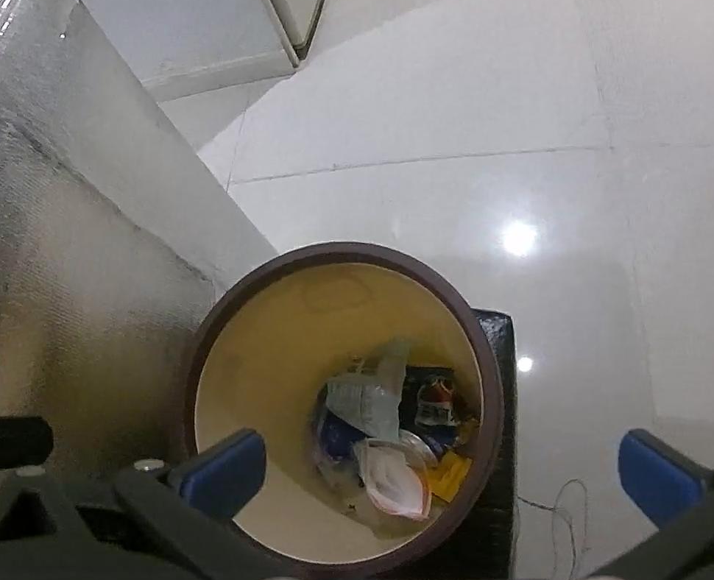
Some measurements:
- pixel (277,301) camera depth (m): 0.456
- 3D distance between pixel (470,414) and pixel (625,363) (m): 0.406
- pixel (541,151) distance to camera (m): 0.973
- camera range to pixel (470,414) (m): 0.530
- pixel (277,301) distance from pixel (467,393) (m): 0.215
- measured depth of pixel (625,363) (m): 0.791
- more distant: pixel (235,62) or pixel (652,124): pixel (235,62)
